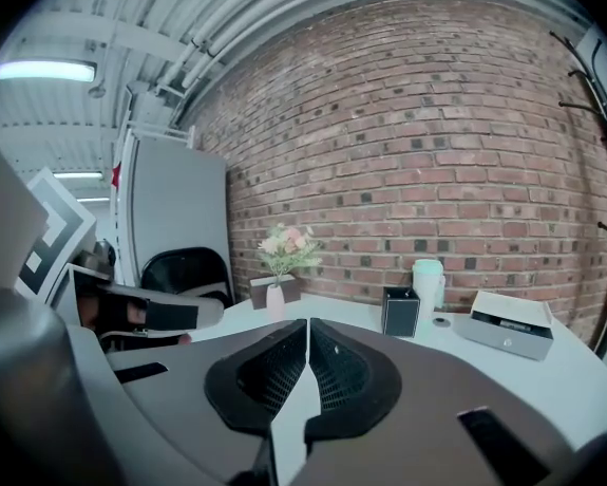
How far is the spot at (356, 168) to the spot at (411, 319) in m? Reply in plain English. Estimated: 0.514 m.
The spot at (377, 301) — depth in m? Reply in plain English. Maybe 0.548 m.
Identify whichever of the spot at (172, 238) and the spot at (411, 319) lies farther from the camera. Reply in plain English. I think the spot at (172, 238).
